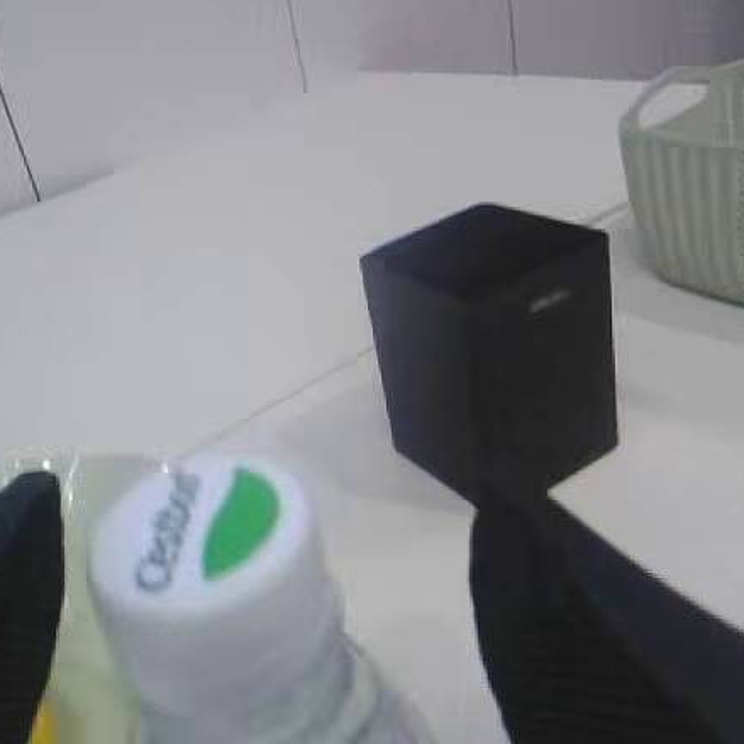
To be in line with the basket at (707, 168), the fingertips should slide 22 centimeters right.
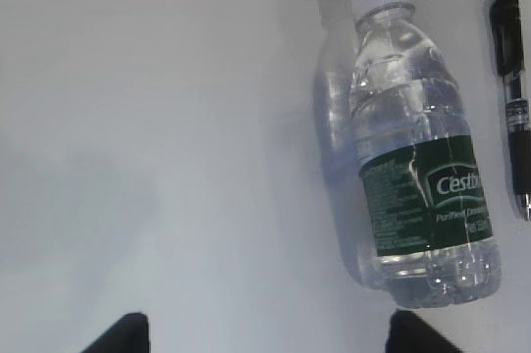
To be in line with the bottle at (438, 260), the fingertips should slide 9 centimeters right.
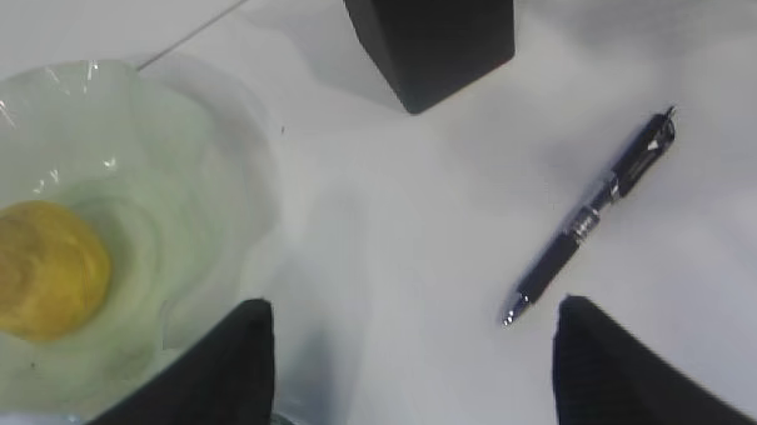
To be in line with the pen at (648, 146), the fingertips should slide 13 centimeters right.
